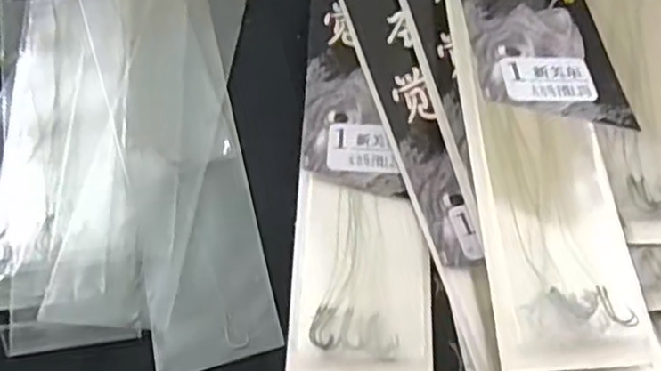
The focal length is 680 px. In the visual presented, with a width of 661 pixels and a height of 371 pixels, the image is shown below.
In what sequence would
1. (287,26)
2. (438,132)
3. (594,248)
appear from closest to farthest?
(594,248)
(438,132)
(287,26)

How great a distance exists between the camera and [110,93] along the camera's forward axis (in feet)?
0.884

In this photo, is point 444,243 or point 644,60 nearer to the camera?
point 444,243

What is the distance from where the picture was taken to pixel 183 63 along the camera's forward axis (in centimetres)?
27.6

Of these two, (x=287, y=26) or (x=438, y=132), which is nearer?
(x=438, y=132)

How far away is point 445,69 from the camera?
0.248 m

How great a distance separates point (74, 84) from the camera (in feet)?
0.890

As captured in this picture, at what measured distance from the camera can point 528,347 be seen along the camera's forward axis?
0.199 meters

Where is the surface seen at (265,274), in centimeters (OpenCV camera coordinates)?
(-2.2, 3.0, 23.3)

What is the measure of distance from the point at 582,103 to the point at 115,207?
16.2 cm

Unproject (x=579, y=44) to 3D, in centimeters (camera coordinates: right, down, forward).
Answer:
(8.4, -4.8, 22.3)

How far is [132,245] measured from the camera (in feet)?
0.781

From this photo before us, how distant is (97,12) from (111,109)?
49mm

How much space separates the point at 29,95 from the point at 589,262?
21.2 cm

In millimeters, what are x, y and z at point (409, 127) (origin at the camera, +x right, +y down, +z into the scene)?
(29, -21, 245)

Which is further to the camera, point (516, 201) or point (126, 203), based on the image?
point (126, 203)

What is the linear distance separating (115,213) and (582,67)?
166mm

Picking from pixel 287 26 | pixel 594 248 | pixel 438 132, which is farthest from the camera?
pixel 287 26

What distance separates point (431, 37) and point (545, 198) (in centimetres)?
7.6

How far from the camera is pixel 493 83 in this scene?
0.211m

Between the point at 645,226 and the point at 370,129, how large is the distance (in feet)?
0.332

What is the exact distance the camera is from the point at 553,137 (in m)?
0.233

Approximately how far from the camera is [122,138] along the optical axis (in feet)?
0.856
